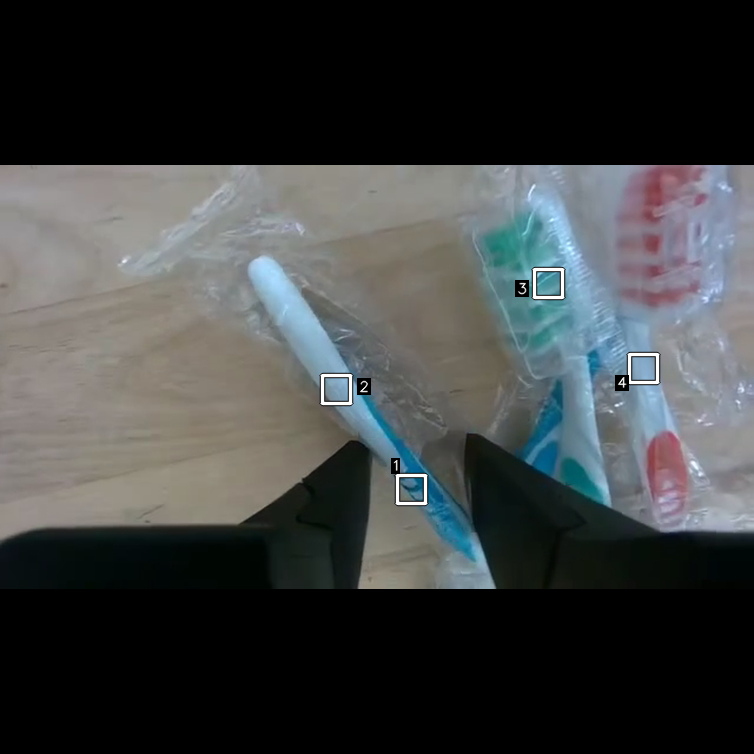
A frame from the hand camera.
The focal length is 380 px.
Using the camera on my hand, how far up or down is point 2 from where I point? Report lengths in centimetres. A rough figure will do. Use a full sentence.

In the wrist view, the vertical jog that puts the tool tip in line with point 2 is 2 centimetres up.

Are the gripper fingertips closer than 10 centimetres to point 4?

yes

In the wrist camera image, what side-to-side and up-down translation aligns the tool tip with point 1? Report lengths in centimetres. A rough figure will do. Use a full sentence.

Centering the claw on point 1 means moving it 0 centimetres left and 1 centimetre down.

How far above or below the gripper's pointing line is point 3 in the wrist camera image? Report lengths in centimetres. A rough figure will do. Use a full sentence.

For the arm to point straight at point 3, its up/down shift in the gripper's own frame is 4 centimetres up.

